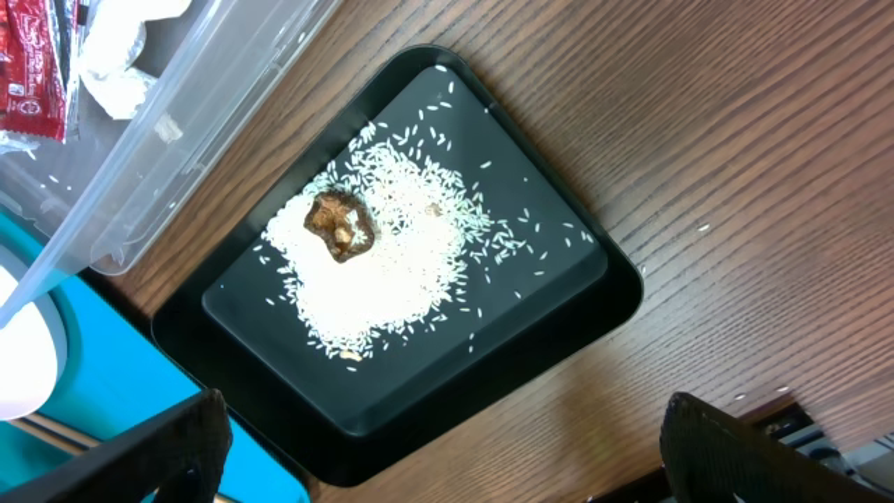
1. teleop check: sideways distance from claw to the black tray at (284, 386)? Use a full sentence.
To line the gripper up with the black tray at (284, 386), it needs to move 12 cm left.
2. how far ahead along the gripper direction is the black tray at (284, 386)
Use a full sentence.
The approach-axis offset between the TCP and the black tray at (284, 386) is 20 cm.
